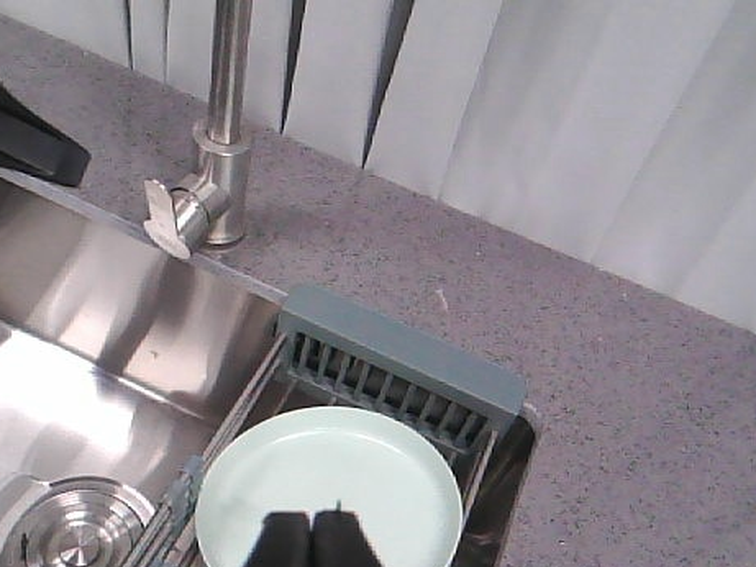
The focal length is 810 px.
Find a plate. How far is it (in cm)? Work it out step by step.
Position in the image: (312, 459)
Endpoints: (200, 491), (462, 510)
Apparent span = √((462 − 200)² + (510 − 491)²) = 263 px
True span ≈ 18.0 cm
Distance = focal length × true span ÷ apparent span = 810 × 18.0 ÷ 263 = 55.4 cm
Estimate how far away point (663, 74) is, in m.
0.557
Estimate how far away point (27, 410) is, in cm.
75.5
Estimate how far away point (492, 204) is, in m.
0.697
